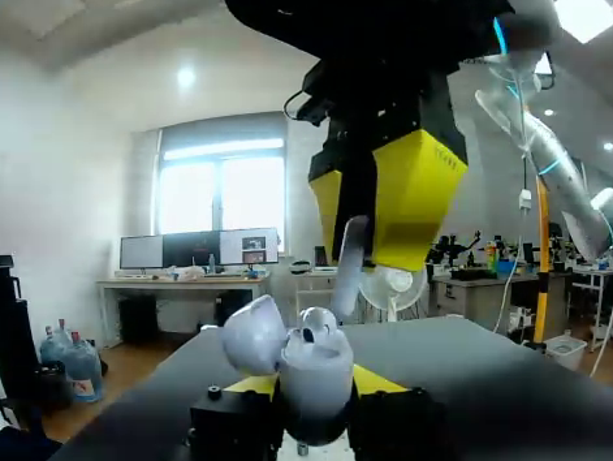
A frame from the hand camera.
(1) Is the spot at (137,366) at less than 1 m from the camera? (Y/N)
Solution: N
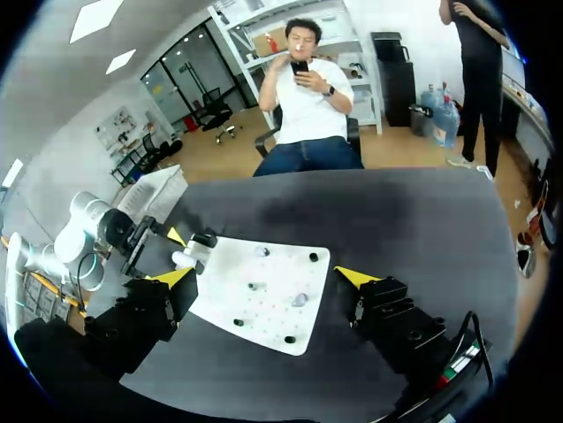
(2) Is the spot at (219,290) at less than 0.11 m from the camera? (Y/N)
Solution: N
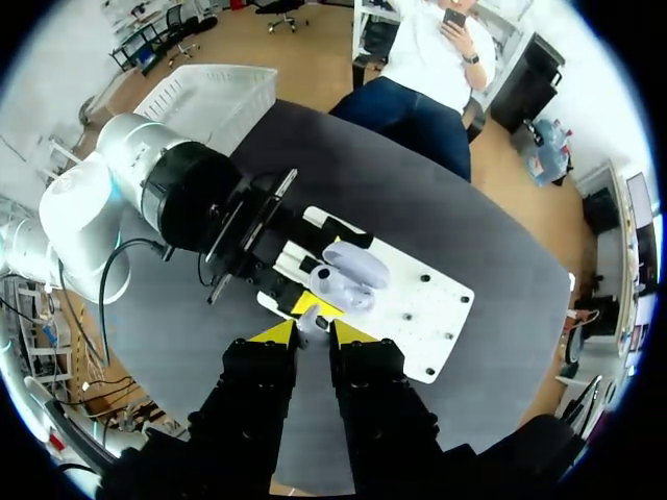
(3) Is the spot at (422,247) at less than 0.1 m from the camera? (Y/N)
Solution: N
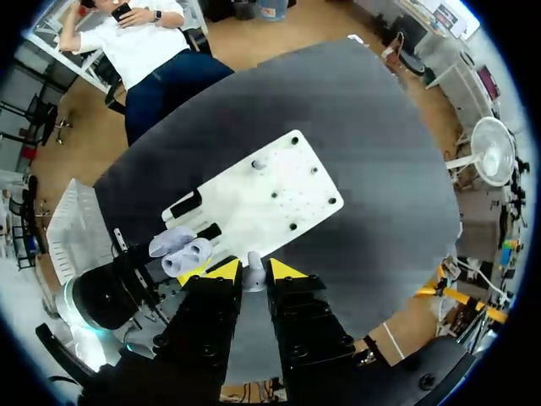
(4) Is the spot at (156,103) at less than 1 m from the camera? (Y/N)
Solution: Y
